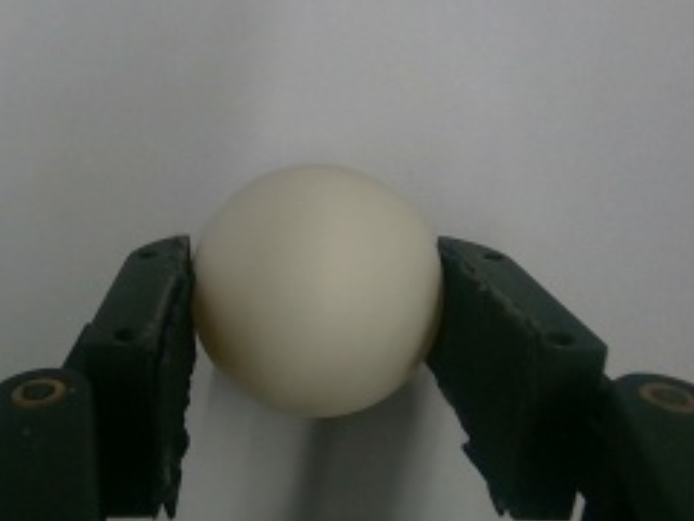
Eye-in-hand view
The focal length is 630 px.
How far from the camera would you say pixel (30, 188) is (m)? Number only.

0.125

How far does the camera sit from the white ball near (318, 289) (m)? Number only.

0.076

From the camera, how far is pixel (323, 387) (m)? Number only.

0.079

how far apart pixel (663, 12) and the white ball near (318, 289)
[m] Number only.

0.100

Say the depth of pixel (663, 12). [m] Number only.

0.131

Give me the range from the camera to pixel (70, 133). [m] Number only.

0.126

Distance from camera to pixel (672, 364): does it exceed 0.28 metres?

Nope

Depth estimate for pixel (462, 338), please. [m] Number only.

0.087

